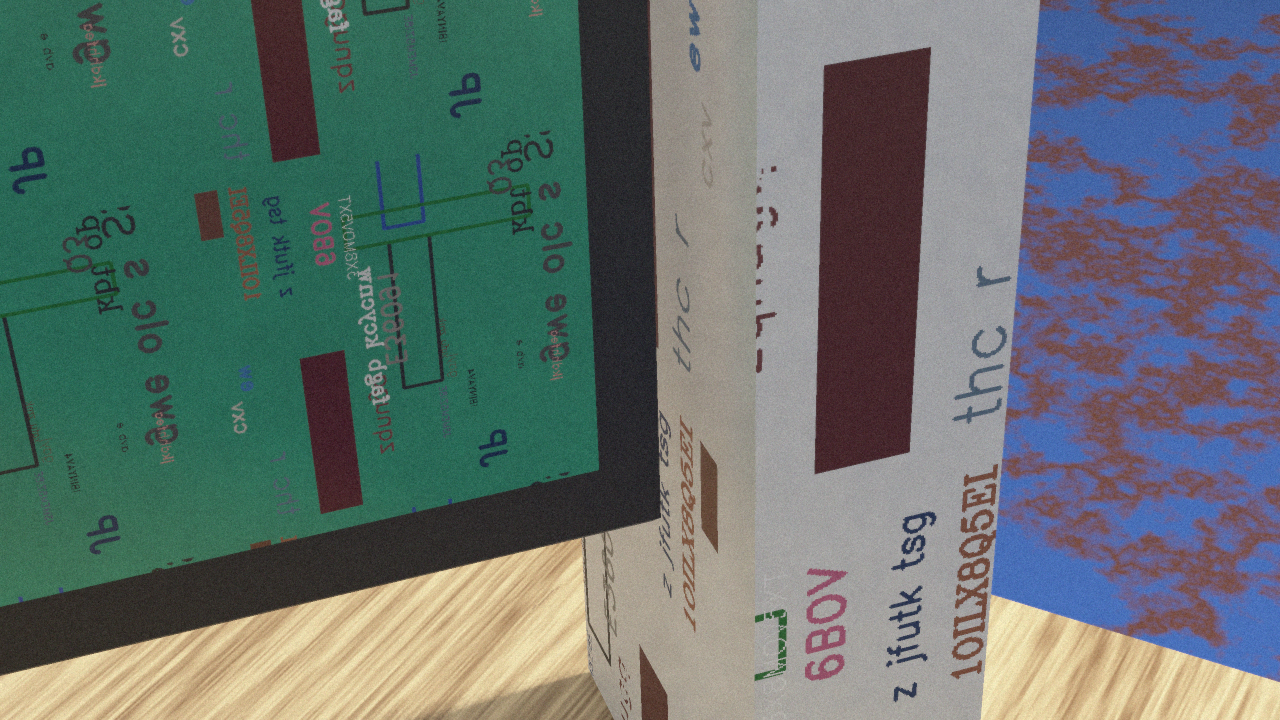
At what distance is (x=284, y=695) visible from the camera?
39.5 cm

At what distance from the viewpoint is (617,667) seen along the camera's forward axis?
0.374 m

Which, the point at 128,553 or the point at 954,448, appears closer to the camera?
the point at 128,553

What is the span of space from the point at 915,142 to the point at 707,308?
4.0 centimetres

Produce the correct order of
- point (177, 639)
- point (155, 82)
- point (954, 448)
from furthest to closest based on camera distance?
1. point (177, 639)
2. point (954, 448)
3. point (155, 82)

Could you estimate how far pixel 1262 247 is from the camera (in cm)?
237.0

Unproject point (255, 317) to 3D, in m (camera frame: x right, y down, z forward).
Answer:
(-0.047, -0.005, 0.249)

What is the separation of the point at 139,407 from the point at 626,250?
0.065m

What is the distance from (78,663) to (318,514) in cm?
16.0

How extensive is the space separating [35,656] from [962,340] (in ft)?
0.425

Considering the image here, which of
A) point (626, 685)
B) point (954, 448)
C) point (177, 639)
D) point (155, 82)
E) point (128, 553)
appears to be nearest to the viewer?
point (155, 82)

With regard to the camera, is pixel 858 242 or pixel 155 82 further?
pixel 858 242

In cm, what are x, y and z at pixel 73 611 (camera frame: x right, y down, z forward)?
(-7.3, 3.2, 26.2)

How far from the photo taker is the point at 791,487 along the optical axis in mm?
278

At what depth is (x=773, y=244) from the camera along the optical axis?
25.7 cm

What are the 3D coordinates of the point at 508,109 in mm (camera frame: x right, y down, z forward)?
(-16, -30, 247)

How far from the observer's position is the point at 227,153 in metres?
0.237

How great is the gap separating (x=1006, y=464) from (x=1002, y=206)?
1779mm

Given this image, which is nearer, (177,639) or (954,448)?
(954,448)

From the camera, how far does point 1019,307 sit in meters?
2.269

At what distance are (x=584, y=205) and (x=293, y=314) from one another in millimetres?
39

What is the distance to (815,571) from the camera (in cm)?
28.8

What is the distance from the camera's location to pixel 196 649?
1.338ft
